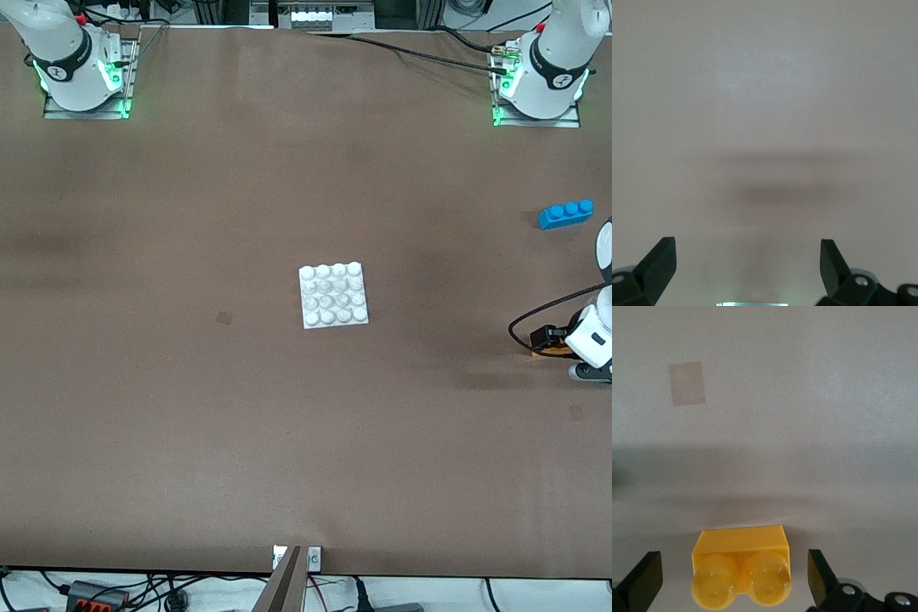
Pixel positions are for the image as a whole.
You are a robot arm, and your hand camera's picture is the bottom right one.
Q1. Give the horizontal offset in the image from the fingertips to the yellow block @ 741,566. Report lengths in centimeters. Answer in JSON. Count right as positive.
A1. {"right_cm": 0.4}

